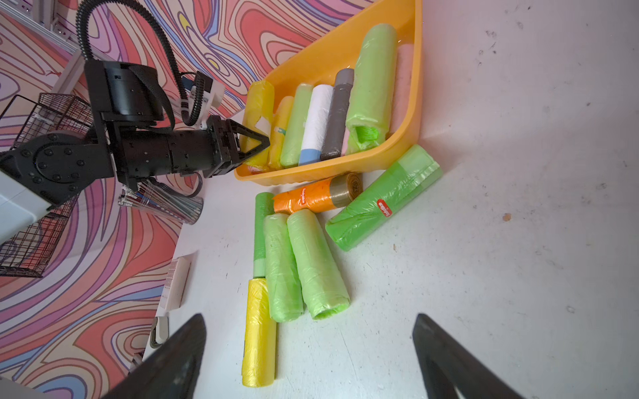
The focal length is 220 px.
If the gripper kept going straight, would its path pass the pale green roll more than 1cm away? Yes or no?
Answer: Yes
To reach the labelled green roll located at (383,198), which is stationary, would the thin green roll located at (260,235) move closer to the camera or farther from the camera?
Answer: Closer
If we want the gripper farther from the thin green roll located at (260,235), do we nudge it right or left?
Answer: Right
